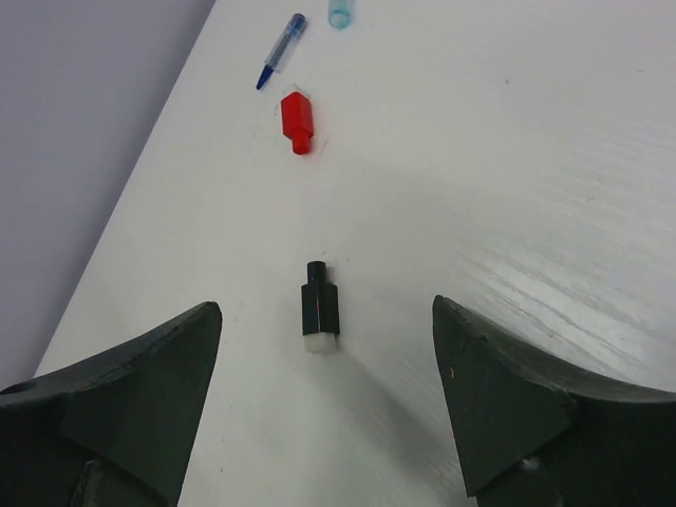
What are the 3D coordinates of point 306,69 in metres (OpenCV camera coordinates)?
(-0.019, -0.110, 0.243)

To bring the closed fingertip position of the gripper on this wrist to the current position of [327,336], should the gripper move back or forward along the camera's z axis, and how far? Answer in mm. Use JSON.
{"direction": "forward", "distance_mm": 28}

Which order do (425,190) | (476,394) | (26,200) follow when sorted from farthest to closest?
(26,200) > (425,190) > (476,394)

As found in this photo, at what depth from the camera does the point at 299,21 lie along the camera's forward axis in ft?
0.826

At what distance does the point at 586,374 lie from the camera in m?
0.082

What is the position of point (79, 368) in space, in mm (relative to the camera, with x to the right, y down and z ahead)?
(-55, 24, 88)

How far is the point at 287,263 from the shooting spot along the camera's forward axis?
21.4 cm

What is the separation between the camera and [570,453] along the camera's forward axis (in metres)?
0.062

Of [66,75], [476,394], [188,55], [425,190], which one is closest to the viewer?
[476,394]

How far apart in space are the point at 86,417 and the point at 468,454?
0.091m

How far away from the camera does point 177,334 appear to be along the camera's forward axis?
0.112 meters

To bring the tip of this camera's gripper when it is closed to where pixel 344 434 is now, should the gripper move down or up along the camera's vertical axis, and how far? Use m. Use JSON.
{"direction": "down", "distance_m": 0.053}

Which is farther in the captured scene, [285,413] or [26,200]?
[26,200]

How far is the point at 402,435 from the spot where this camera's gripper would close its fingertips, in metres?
0.055

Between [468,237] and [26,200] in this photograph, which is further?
[26,200]

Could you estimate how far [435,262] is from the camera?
16.3 centimetres

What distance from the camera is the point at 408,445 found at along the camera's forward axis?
0.498 feet

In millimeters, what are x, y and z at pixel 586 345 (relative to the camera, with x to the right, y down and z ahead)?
(74, 27, 125)

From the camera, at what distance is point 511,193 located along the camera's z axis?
0.150m

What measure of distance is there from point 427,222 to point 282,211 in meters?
0.088

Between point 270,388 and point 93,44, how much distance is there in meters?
0.301

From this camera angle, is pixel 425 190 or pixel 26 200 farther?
pixel 26 200

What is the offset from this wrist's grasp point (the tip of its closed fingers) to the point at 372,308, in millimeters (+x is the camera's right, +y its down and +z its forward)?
(19, 3, 26)

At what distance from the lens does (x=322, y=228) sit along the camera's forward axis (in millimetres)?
204

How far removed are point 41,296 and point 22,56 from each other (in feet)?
0.667

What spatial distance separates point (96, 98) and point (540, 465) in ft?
1.279

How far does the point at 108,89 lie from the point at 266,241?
0.745 feet
